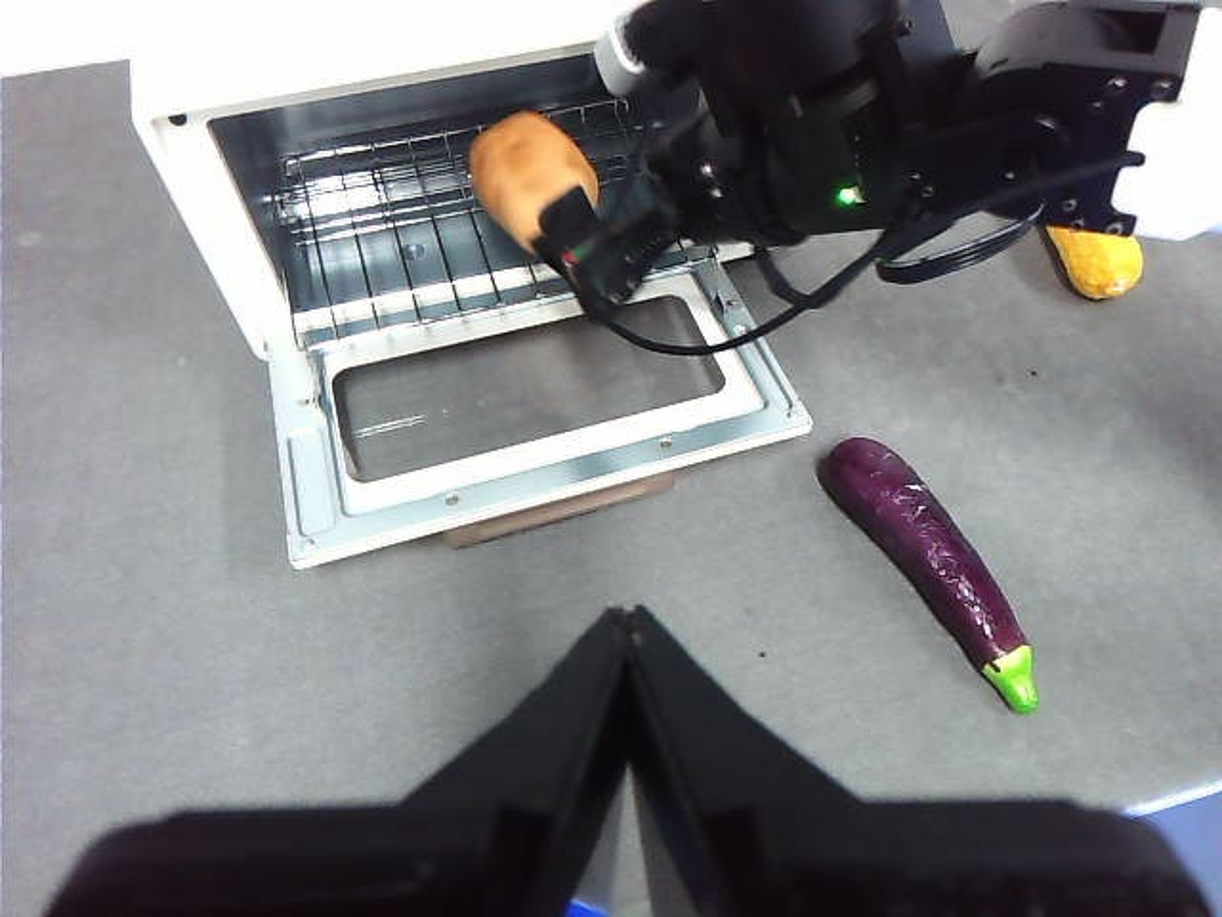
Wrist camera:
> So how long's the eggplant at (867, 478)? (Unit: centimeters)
Roughly 15.5 cm.
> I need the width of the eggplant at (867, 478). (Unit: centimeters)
Roughly 3.6 cm.
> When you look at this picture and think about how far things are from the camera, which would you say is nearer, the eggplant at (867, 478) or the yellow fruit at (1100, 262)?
The eggplant.
